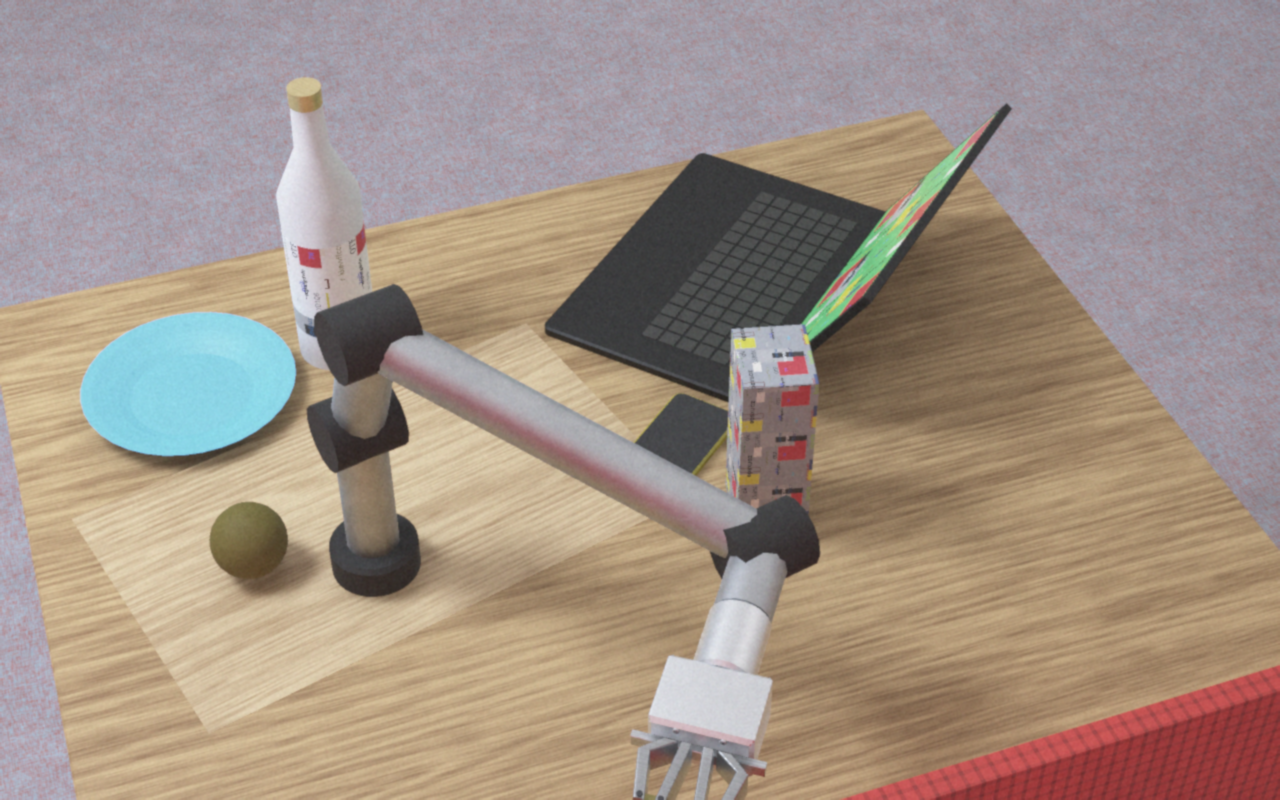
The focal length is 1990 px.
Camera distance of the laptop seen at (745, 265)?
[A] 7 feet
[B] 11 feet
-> [A] 7 feet
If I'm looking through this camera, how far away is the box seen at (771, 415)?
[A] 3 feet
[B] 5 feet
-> [B] 5 feet
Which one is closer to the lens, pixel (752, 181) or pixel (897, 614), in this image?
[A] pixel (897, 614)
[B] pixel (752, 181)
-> [A] pixel (897, 614)
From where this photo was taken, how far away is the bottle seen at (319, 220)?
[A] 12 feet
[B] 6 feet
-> [B] 6 feet
